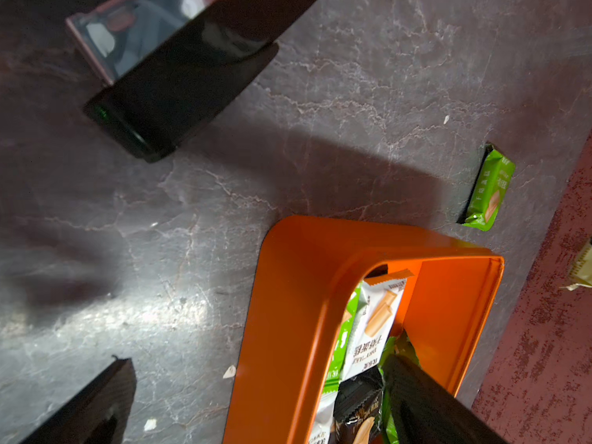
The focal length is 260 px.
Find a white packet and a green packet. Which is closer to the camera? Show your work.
White packet: at (382, 291), depth ≈ 16.3 cm
Green packet: at (496, 170), depth ≈ 25.8 cm
Depths: 16.3 < 25.8
Closer: white packet
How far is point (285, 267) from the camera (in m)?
0.13
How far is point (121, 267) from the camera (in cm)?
11.4
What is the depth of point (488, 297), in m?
0.21
